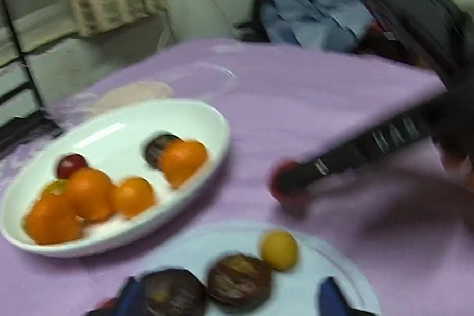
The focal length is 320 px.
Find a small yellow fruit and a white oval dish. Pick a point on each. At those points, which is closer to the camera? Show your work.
Small yellow fruit: at (277, 246), depth ~ 19.5 cm
White oval dish: at (112, 141), depth ~ 38.3 cm
Comparison: 19.5 < 38.3
Closer: small yellow fruit
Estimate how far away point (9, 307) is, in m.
0.208
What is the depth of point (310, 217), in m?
0.233
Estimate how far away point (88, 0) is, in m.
0.782
